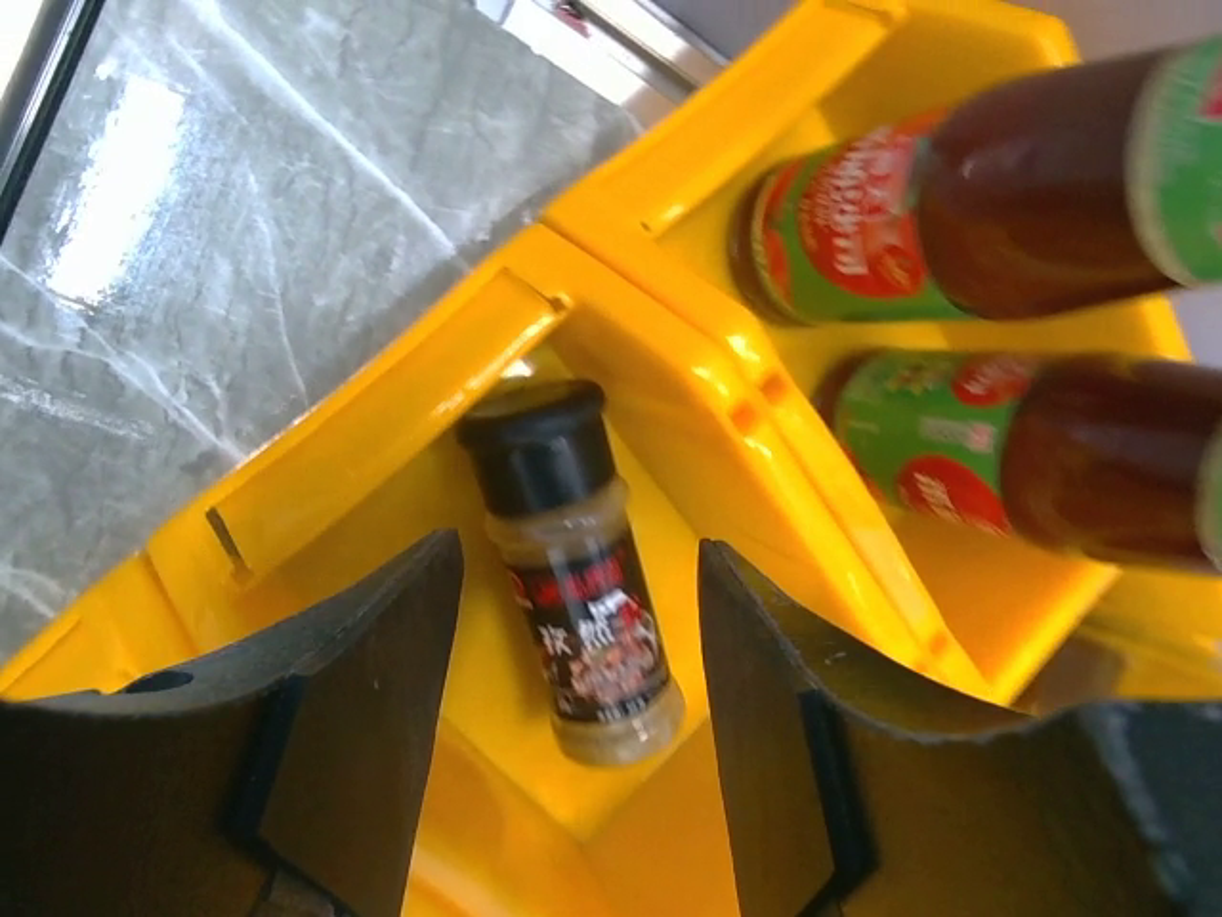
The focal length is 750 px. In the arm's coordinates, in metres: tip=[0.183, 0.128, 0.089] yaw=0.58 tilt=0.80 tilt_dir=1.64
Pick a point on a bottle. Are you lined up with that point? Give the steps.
Bottle: pixel (537, 444)
Where the gripper would land if lowered straight down: (506, 499)
Error right in the picture ≈ 0.006 m
Error up in the picture ≈ 0.015 m
Picture right, in the arm's axes = (cos(yaw), sin(yaw)) = (cos(0.58), sin(0.58)) = (0.836, 0.548)
Picture up, in the arm's axes = (-sin(yaw), cos(yaw)) = (-0.548, 0.836)
Move = error right × picture right + error up × picture up = 0.006 × (0.836, 0.548) + 0.015 × (-0.548, 0.836) = (-0.003, 0.016) m
Goal = tip + move = (0.183, 0.128) + (-0.003, 0.016) = (0.180, 0.144) m
Distance to move = √((-0.003)² + 0.016²) = 0.016 m
Lined up (within 0.02 m)? 0.016 < 0.02, so yes
